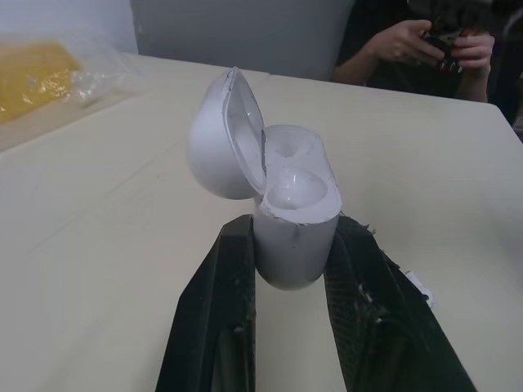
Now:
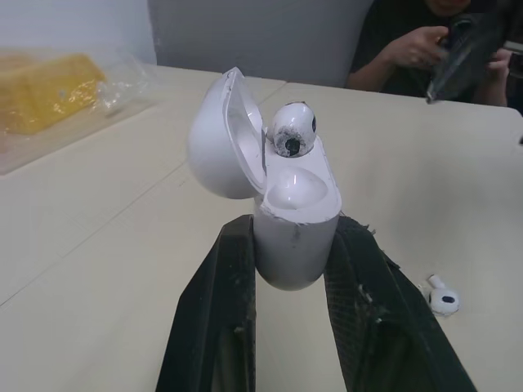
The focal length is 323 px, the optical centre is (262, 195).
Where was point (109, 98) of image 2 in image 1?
[83, 89]
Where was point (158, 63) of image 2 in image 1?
[139, 52]
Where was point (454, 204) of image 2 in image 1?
[434, 200]
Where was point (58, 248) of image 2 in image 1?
[21, 246]
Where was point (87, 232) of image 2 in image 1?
[53, 229]
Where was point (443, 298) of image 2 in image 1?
hidden
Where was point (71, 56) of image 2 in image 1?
[42, 44]
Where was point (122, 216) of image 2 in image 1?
[92, 212]
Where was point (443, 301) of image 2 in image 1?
hidden
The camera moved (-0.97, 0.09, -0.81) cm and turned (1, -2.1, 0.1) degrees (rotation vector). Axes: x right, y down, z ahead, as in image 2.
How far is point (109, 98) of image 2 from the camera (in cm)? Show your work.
Same point in image 1: (83, 89)
Lens distortion: small
Without the rotation = (83, 89) rotated by (-1, 2.1, -0.1) degrees = (99, 97)
Parallax in x = 99 - 109 = -10 px
Pixels from centre = 99 - 262 = -163 px
Depth = (focal length * move right - pixels from centre * move ahead) / parallax = (323 * (-0.97) - (-163) * (-0.81)) / (-10) = (-313.31 - 132.03) / (-10) = -445.34 / (-10) = 44.5 cm
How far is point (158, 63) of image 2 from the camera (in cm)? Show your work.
Same point in image 1: (139, 52)
Lens distortion: small
Without the rotation = (139, 52) rotated by (-1, 2.1, -0.1) degrees = (153, 61)
Parallax in x = 153 - 158 = -5 px, too small to triangulate
Estimated depth ~ 77.7 cm
